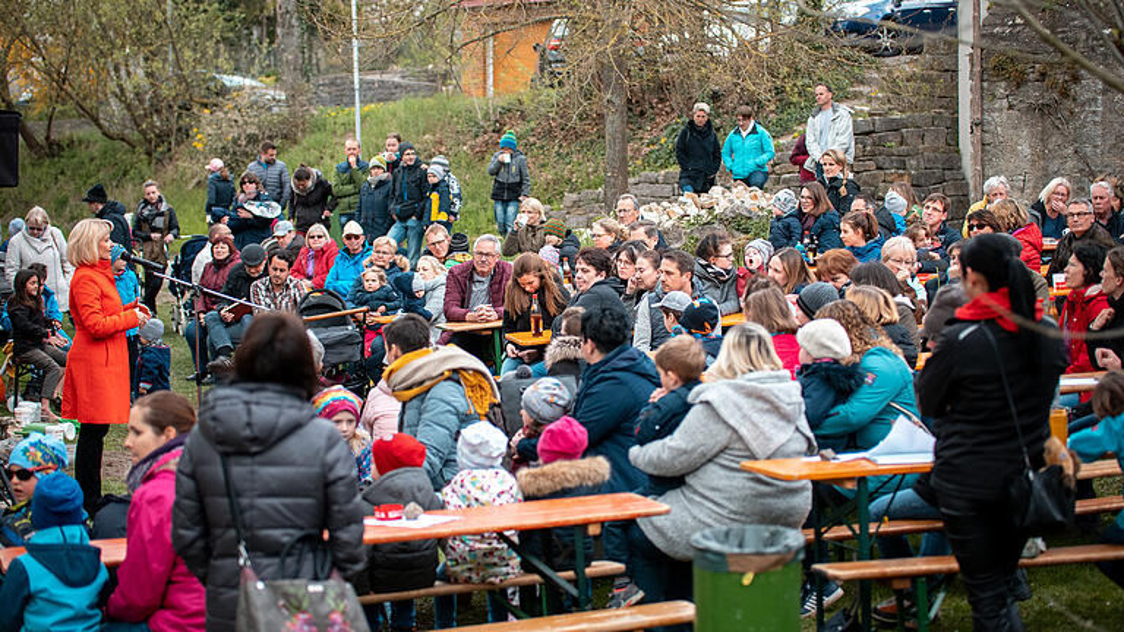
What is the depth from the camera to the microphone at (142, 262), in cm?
896.9
